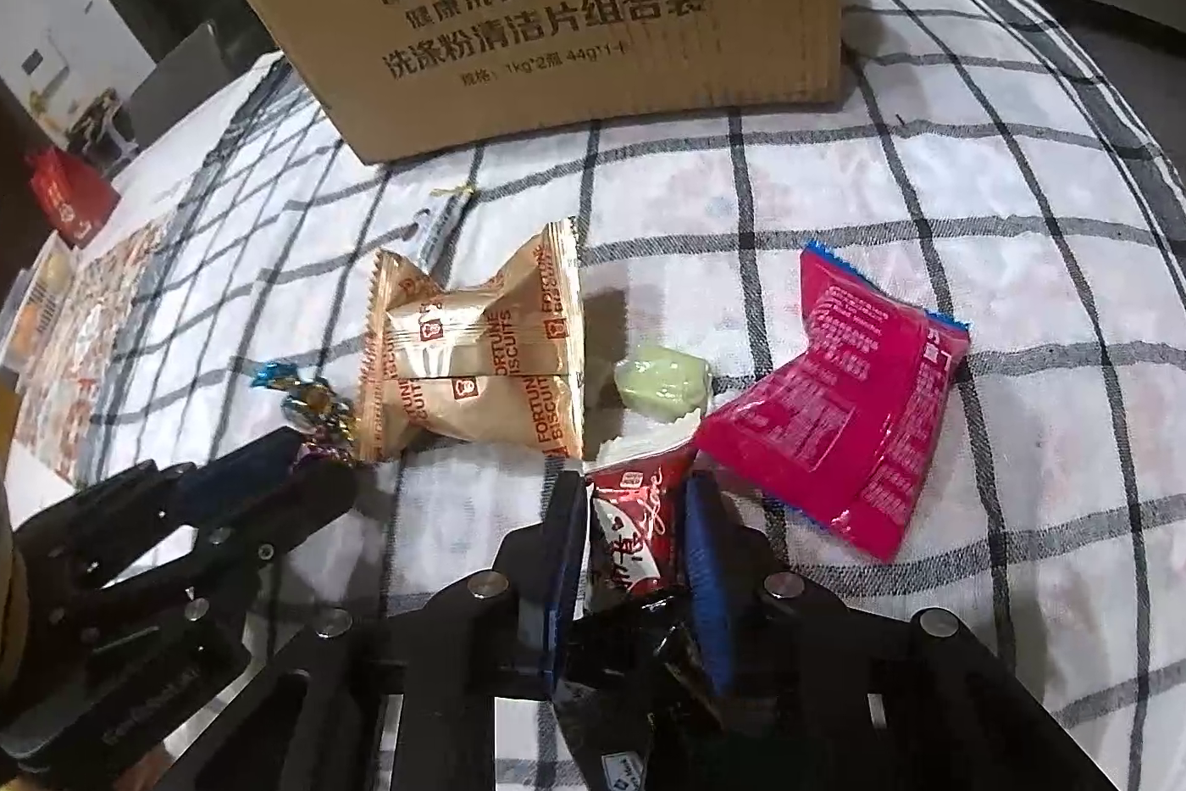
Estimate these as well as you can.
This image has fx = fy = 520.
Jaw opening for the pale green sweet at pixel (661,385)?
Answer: 20 mm
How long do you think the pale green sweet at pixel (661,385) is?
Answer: 28 mm
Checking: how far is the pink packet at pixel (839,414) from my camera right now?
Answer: 111 mm
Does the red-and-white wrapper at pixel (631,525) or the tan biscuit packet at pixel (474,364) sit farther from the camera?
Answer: The tan biscuit packet
